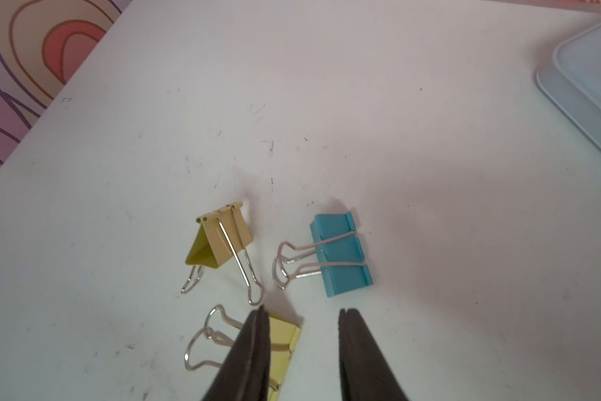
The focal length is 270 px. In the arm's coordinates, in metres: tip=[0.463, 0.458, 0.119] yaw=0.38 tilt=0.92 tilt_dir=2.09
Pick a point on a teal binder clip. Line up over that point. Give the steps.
Teal binder clip: at (341, 267)
Where the gripper would land: (338, 317)
Gap right in the picture ≈ 0.005 m
Gap up in the picture ≈ 0.030 m
Picture right, in the arm's axes = (cos(yaw), sin(yaw)) = (cos(0.38), sin(0.38)) = (0.929, 0.371)
Picture up, in the arm's axes = (-sin(yaw), cos(yaw)) = (-0.371, 0.929)
Move = gap right × picture right + gap up × picture up = 0.005 × (0.929, 0.371) + 0.030 × (-0.371, 0.929) = (-0.006, 0.030) m
Goal = tip + move = (0.463, 0.458) + (-0.006, 0.030) = (0.457, 0.488) m
Distance to move = √((-0.006)² + 0.030²) = 0.031 m
Lined up before moving (within 0.02 m)? 0.031 ≥ 0.02, so no
